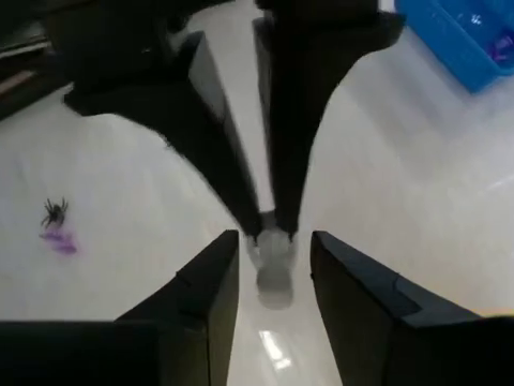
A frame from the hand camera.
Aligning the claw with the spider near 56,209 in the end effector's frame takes 21.1 cm left and 8.7 cm down.
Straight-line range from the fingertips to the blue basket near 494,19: 36.5 cm.
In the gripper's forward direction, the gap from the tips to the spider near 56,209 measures 23.2 cm.
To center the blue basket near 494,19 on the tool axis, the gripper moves 22.4 cm right and 9.4 cm up.
